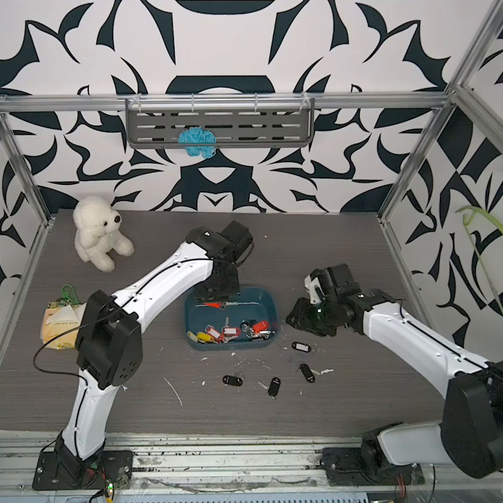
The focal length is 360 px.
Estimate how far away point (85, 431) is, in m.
0.60
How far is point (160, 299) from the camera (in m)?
0.54
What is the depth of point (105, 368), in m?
0.52
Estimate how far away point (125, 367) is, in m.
0.53
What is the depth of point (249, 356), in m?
0.92
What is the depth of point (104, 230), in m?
0.98
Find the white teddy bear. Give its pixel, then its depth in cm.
(98, 235), 97.9 cm
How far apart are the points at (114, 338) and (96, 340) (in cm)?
5.4
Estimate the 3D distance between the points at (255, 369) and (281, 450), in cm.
18.4
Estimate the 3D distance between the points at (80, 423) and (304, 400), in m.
0.52
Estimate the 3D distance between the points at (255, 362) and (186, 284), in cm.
42.0
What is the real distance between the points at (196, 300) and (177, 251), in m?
0.20
